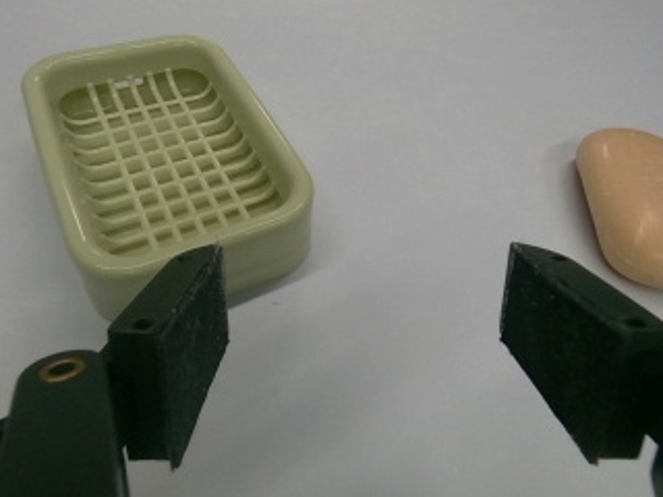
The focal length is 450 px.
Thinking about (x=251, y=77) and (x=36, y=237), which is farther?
(x=251, y=77)

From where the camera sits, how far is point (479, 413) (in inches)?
6.09

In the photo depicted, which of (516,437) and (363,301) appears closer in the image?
(516,437)

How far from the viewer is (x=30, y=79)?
0.578ft

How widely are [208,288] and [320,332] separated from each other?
8.2cm

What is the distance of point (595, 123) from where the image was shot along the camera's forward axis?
0.27m

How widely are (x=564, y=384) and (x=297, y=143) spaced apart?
0.557 ft

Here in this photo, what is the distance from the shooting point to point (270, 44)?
0.27 meters

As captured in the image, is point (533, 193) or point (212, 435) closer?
point (212, 435)

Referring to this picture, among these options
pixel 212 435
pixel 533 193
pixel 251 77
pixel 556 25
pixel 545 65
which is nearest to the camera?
pixel 212 435

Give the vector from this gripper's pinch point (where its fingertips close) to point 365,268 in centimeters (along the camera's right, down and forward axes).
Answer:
(0.7, 0.0, 7.0)

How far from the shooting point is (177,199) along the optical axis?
6.69 inches

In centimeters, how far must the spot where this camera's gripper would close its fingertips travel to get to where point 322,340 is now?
5.6

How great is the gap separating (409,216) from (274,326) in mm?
81

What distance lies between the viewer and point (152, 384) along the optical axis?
68 millimetres

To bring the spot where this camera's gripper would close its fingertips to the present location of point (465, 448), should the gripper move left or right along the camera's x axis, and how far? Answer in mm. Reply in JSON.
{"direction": "right", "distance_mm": 37}

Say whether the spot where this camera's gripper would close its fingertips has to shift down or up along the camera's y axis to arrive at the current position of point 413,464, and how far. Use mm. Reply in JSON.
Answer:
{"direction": "down", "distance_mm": 61}

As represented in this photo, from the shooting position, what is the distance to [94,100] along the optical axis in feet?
0.64

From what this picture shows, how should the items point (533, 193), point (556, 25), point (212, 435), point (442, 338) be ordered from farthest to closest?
point (556, 25) → point (533, 193) → point (442, 338) → point (212, 435)

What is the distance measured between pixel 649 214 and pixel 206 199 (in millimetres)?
184

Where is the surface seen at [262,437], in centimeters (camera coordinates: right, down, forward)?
(-2.2, 6.0, 14.0)

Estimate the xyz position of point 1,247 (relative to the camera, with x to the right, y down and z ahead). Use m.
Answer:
(-0.125, 0.000, 0.166)

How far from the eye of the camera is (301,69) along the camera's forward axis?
0.26m

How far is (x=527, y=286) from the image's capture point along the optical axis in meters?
0.09

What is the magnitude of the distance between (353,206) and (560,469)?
0.409ft

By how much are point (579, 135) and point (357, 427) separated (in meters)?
0.21

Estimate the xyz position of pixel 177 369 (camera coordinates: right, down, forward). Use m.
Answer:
(-0.025, 0.020, 0.072)
